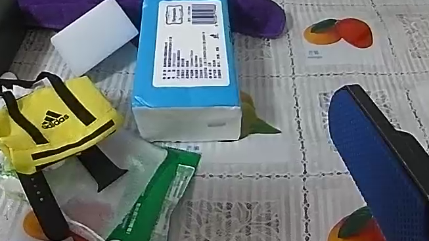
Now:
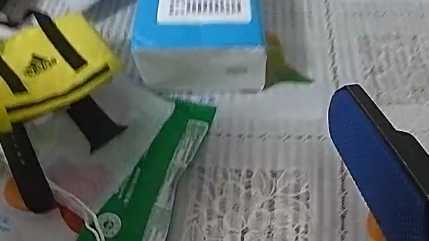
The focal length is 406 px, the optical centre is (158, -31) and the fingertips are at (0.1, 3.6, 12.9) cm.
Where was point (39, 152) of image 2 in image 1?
[55, 191]
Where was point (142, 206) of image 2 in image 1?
[142, 233]
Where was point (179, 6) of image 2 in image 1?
[170, 72]
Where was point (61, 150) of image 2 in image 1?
[73, 189]
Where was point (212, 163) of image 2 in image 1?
[198, 198]
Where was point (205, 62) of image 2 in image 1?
[192, 118]
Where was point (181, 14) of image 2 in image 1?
[172, 79]
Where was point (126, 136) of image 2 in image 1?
[127, 178]
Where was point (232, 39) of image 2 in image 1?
[215, 99]
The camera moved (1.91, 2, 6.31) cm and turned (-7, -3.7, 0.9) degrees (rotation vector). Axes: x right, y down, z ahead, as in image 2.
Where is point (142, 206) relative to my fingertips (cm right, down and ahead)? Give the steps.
In image 1: (142, 233)
Lens distortion: too large to triangulate
Depth by eye ≈ 22.3 cm
Right of the camera ≈ -1.0 cm
Down from the camera ≈ 14.9 cm
From the fingertips = (right, down, depth) - fingertips = (-1.0, 14.9, 22.3) - (0.1, 3.6, 12.9) = (-1.1, 11.3, 9.4) cm
If I closed now, would that point be between the fingertips? no
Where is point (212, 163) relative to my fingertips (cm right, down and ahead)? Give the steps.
In image 1: (198, 198)
Lens distortion: too large to triangulate
Depth by eye ≈ 24.6 cm
Right of the camera ≈ 3.6 cm
Down from the camera ≈ 12.9 cm
From the fingertips = (right, down, depth) - fingertips = (3.6, 12.9, 24.6) - (0.1, 3.6, 12.9) = (3.5, 9.3, 11.7) cm
If I closed now, would that point be between the fingertips? no
